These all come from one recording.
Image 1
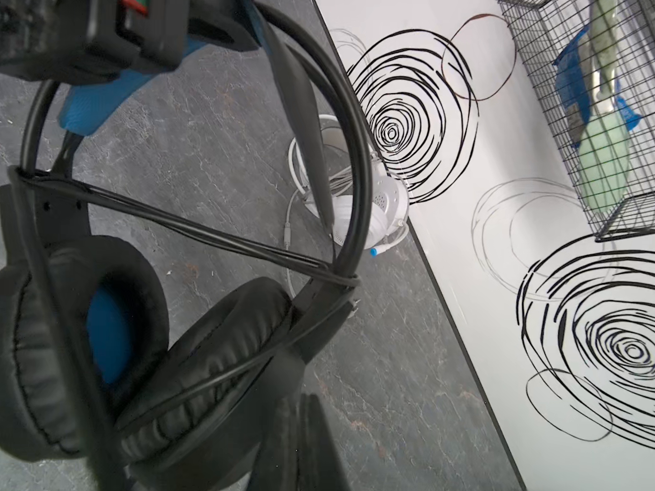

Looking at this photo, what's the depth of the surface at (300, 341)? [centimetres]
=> Estimated at 16.2 cm.
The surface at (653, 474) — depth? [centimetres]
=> The camera is 56.9 cm from the surface at (653, 474).
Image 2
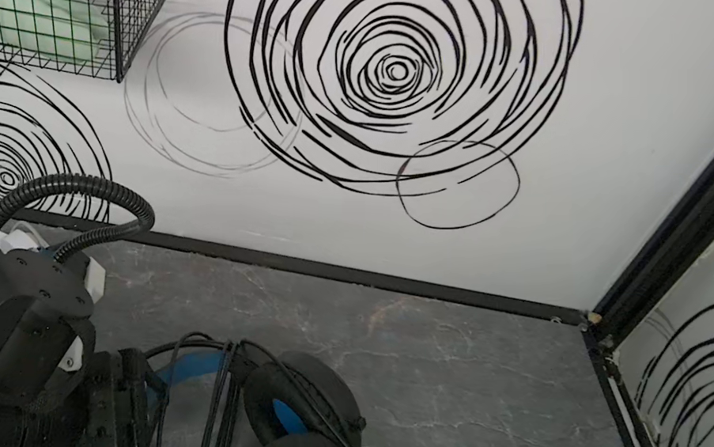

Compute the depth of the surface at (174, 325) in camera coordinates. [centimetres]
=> I'd estimate 55.5 cm.
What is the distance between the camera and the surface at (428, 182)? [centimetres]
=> I'd say 62.7 cm.
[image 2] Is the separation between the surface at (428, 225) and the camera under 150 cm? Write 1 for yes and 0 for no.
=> 1
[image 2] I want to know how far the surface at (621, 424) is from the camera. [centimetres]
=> 62.6 cm.
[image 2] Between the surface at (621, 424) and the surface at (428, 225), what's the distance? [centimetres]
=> Somewhere around 24.8 cm.
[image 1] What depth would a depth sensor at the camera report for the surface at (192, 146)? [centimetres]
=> Roughly 42.1 cm from the viewpoint.
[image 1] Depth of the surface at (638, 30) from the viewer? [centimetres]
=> Estimated at 39.7 cm.
